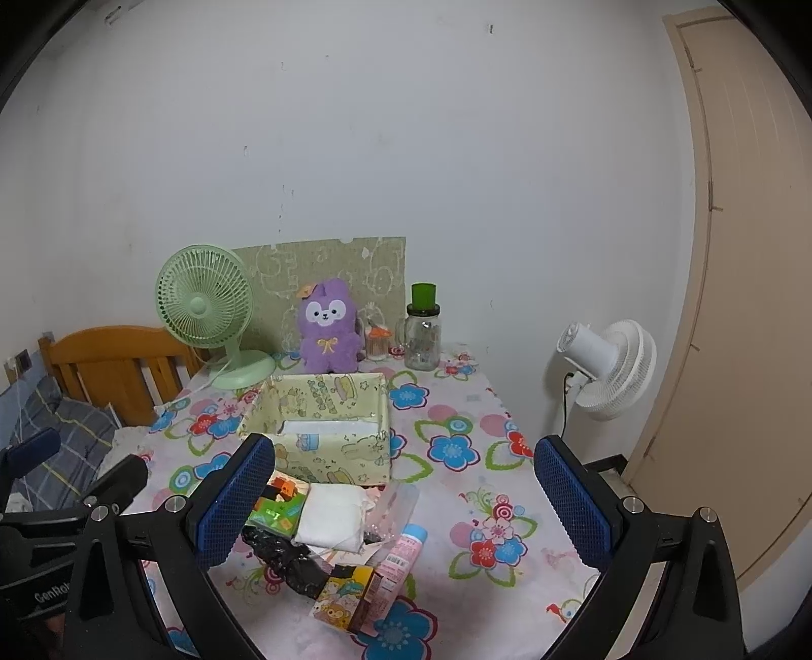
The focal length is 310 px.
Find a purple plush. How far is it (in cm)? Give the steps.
Pixel: (330, 325)
Edge pixels: (299, 329), (355, 324)
Span in the image = √((355 − 299)² + (329 − 324)²) = 56 px
Actual span ≈ 12.8 cm
Depth = focal length × actual span ÷ span in the image = 310 × 12.8 ÷ 56 = 70.9 cm
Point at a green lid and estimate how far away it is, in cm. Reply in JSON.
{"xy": [424, 296], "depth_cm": 64.6}
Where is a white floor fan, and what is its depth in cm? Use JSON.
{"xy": [607, 368], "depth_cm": 68.6}
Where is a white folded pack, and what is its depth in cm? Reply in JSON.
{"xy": [333, 516], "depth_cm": 31.1}
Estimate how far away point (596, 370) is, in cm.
70.1
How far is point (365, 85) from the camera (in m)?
0.540
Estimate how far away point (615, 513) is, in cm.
5.9
